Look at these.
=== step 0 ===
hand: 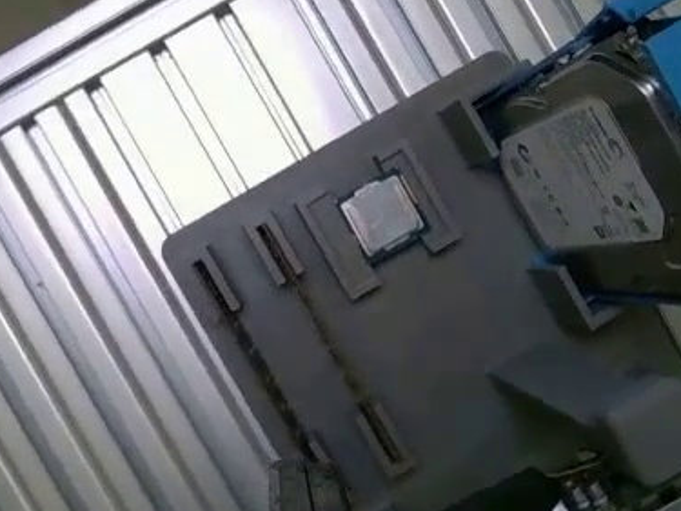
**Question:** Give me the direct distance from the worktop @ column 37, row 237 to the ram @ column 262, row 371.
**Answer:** 13.8 centimeters

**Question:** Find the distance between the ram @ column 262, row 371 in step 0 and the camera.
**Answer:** 36.9 centimeters

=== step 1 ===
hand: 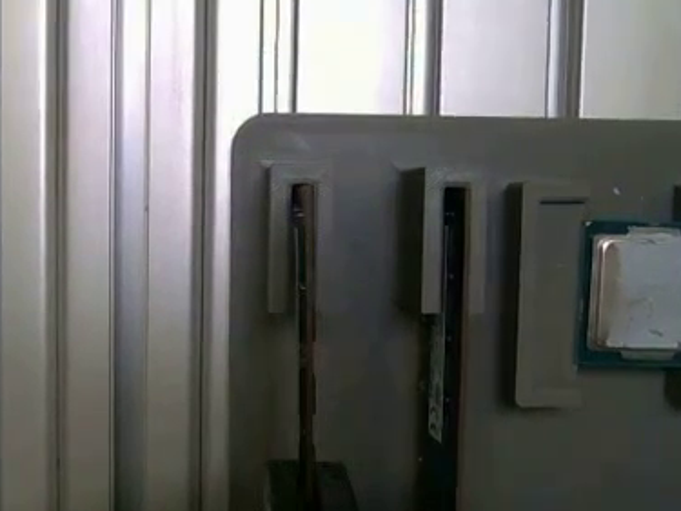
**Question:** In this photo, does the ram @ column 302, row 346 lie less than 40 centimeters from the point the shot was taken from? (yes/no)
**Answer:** yes

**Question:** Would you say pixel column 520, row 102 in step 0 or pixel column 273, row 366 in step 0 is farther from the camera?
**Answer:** pixel column 273, row 366 in step 0

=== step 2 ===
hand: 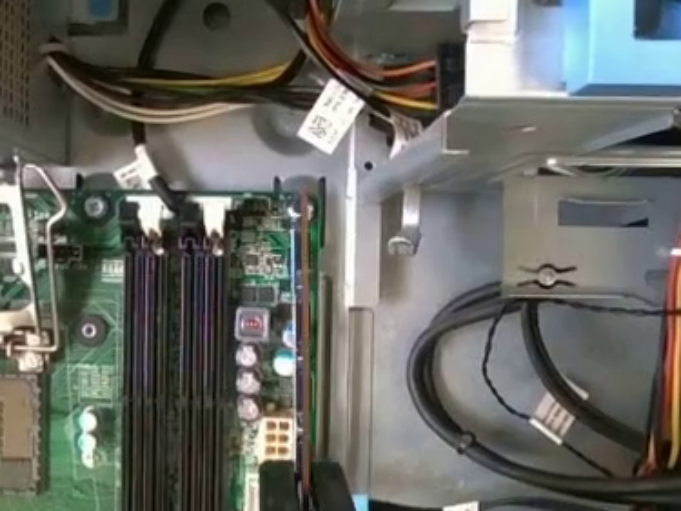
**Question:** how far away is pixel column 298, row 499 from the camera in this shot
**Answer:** 14.1 centimeters

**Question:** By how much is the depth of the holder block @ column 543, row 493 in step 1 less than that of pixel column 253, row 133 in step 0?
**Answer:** 17.1 centimeters

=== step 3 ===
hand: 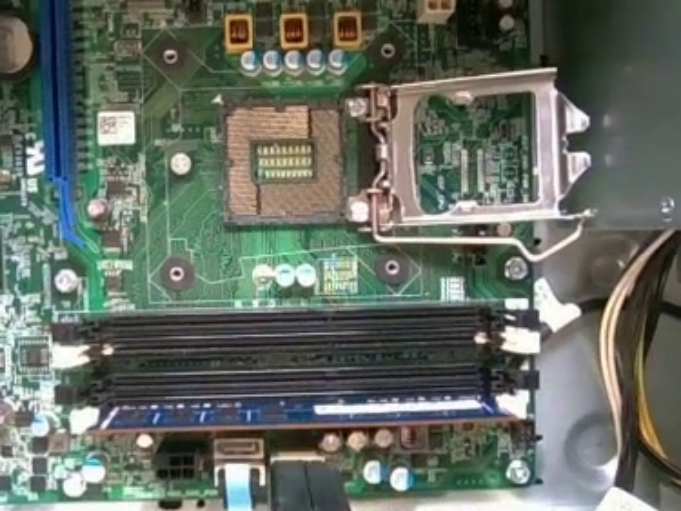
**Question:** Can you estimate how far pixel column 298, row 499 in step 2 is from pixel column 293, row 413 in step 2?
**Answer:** 10.5 centimeters

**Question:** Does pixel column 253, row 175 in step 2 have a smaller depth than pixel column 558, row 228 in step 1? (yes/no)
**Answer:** no

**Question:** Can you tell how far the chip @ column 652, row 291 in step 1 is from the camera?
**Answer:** 19.1 centimeters

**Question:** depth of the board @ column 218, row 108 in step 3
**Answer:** 24.7 centimeters

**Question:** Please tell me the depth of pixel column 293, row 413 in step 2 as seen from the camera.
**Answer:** 24.5 centimeters

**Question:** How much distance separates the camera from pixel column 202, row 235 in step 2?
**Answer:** 23.7 centimeters

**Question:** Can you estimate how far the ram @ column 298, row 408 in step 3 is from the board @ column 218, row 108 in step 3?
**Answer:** 10.6 centimeters

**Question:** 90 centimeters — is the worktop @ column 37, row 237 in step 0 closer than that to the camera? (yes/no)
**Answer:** yes

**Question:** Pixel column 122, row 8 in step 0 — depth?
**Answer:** 36.5 centimeters

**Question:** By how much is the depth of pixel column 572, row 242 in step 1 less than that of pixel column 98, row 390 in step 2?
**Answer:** 5.7 centimeters

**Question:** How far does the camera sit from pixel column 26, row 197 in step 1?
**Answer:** 18.4 centimeters

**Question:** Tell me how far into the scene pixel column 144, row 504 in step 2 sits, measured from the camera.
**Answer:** 24.2 centimeters

